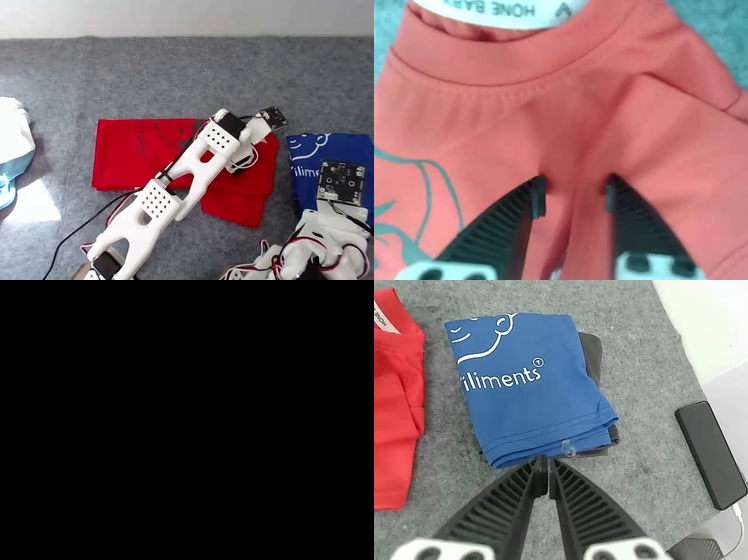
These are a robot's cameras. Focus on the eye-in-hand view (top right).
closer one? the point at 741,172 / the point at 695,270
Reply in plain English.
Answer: The point at 695,270 is closer.
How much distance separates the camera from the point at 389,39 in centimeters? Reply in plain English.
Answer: It's about 11.5 cm away.
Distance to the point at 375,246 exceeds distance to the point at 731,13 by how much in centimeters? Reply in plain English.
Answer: 3.4 cm.
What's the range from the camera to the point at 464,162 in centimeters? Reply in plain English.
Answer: Maybe 12.3 cm.
